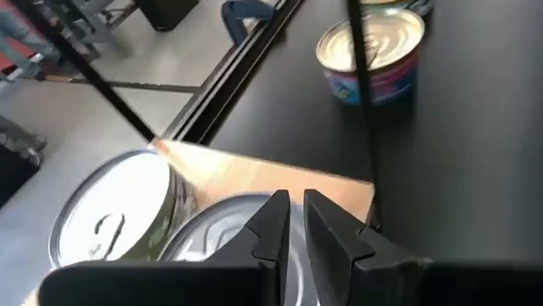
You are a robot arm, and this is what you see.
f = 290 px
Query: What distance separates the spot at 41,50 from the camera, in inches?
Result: 134.8in
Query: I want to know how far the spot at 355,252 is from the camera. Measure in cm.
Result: 6.2cm
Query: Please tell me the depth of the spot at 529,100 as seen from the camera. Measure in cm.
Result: 20.3cm
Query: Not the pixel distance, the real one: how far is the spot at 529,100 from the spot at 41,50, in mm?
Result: 4519mm
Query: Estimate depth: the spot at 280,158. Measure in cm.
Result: 25.5cm
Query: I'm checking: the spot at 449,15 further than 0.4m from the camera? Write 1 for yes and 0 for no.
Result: 0
